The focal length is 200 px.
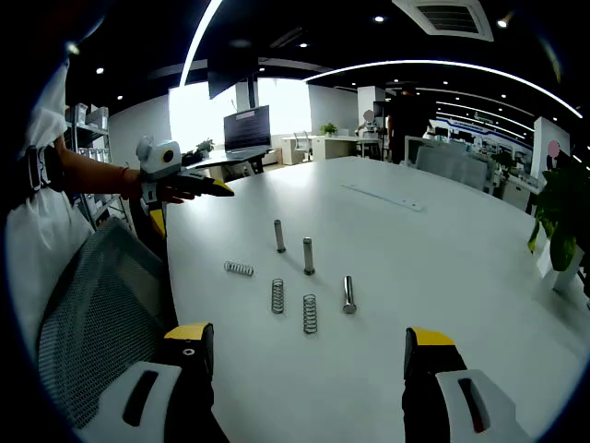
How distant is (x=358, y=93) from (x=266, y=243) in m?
6.788

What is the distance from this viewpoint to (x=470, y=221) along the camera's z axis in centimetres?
40.8

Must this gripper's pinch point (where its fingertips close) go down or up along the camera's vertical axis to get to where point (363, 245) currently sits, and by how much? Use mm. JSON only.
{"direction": "up", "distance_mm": 45}

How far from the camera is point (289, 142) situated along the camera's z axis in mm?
4412

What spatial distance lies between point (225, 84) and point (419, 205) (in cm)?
112.1

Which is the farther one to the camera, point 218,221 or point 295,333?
point 218,221

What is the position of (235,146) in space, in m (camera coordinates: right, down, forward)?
(-0.406, -0.534, 1.019)

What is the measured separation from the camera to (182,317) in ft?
0.724

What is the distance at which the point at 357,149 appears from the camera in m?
4.082

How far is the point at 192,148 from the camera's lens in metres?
3.368

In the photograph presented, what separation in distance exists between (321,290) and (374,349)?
111 millimetres

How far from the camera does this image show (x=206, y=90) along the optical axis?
9.714 feet

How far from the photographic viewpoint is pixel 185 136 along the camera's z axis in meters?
3.168

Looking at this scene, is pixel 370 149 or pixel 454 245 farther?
pixel 370 149

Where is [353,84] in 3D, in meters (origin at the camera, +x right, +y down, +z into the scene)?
(1.596, -4.922, 4.770)

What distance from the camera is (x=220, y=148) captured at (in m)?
3.704

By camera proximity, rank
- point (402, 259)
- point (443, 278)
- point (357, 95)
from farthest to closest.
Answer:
point (357, 95) → point (402, 259) → point (443, 278)

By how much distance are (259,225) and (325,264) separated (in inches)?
7.86

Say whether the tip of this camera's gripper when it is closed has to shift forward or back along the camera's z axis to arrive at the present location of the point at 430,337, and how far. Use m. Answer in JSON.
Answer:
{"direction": "back", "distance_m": 0.046}

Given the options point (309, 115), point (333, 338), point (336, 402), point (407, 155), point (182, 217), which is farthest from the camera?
point (309, 115)

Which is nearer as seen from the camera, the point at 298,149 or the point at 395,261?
the point at 395,261

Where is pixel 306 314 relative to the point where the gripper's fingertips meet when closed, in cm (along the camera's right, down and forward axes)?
(-0.1, 3.3, 10.2)

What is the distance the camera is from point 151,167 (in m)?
0.204

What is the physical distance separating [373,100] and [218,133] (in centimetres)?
450.0

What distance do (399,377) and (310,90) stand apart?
5.998m

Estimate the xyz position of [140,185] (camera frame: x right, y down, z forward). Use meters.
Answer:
(-0.254, -0.079, 0.217)

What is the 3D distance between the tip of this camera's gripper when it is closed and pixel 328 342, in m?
0.091
